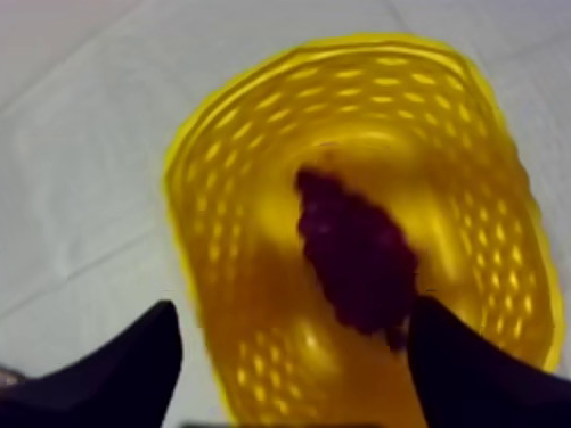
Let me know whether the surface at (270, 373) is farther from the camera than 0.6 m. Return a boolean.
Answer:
false
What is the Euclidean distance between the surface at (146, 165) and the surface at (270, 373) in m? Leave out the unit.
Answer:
0.193
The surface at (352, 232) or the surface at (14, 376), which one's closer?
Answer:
surface at (352, 232)
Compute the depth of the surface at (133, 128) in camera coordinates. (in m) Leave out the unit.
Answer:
0.348
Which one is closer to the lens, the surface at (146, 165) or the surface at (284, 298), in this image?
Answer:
surface at (284, 298)
